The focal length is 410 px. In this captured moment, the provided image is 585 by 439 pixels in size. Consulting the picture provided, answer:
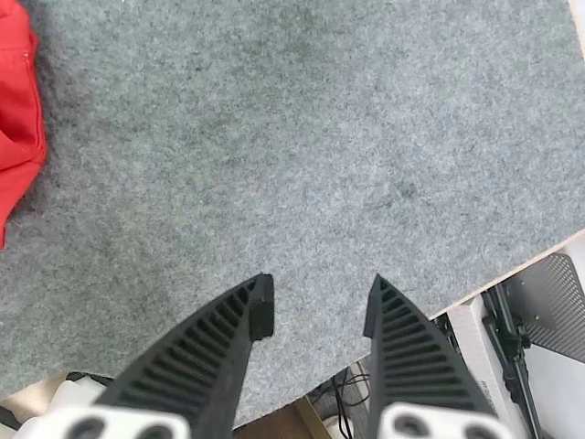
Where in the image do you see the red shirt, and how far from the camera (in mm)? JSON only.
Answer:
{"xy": [18, 137], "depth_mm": 222}

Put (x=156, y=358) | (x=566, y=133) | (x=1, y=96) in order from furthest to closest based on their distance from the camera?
(x=566, y=133) → (x=1, y=96) → (x=156, y=358)

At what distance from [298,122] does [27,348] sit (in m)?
0.22

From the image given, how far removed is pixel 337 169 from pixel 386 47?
9.4 cm

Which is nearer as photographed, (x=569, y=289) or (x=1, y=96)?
(x=1, y=96)

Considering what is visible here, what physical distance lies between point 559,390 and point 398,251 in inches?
33.73

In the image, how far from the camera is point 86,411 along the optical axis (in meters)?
0.07

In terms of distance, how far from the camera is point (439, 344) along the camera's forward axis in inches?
3.81

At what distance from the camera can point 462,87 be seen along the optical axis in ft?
1.03

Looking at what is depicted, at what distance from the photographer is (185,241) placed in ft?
0.87

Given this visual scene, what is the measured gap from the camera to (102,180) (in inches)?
9.83

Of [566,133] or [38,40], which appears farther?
[566,133]

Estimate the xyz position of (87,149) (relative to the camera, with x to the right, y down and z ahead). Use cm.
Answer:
(-12.7, -4.2, 24.6)

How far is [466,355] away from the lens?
104.0 centimetres

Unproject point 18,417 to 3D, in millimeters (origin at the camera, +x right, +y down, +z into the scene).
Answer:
(-173, 121, 250)

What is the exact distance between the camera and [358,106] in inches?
11.49

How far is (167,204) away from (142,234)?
0.96 inches

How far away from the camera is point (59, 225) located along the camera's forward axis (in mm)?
245
